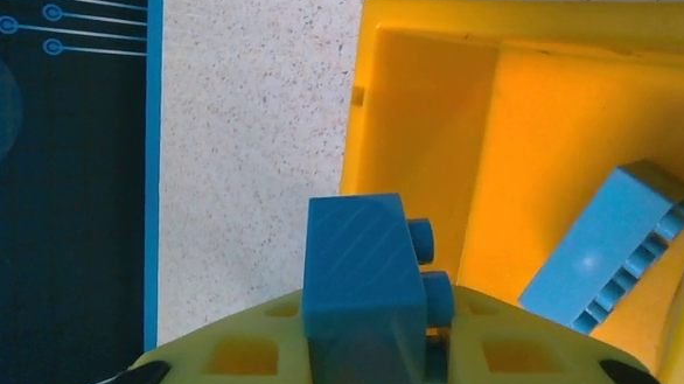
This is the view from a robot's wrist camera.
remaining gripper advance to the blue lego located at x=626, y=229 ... 48 mm
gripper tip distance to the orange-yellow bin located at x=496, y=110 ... 135 mm
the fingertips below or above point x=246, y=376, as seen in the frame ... above
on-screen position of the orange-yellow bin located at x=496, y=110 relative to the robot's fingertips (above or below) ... above
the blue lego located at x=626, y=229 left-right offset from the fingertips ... 77 mm right
